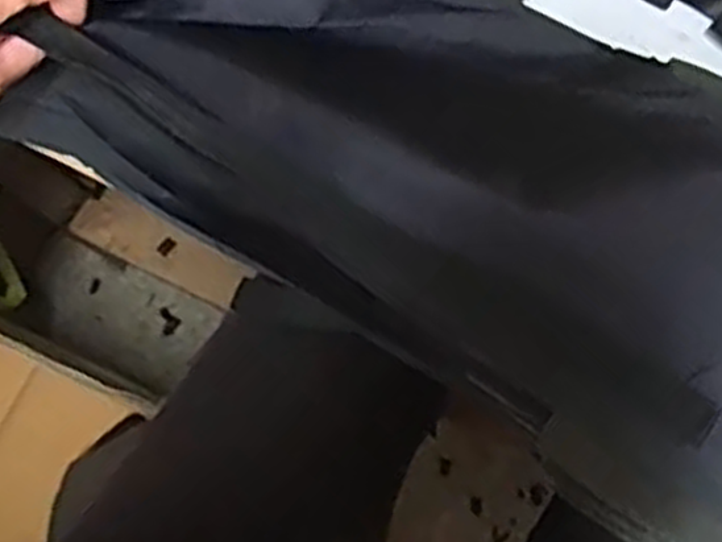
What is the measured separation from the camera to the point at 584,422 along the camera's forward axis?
411 millimetres

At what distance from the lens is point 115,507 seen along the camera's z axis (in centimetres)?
58.0

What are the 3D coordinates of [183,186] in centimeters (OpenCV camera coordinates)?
(-8.4, -4.2, 51.2)

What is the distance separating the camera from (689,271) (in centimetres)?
42.5

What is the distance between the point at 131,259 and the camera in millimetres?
1116

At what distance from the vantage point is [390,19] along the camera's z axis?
1.694ft

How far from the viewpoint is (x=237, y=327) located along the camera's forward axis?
59.9 cm

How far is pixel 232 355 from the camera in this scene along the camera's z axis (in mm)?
590

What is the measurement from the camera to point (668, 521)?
396 mm

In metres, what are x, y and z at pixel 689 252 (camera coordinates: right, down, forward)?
(0.149, -0.008, 0.428)

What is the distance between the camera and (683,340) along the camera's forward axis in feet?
1.360

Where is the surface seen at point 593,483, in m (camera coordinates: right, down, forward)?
(0.098, 0.088, 0.404)

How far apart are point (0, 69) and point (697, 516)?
361 millimetres
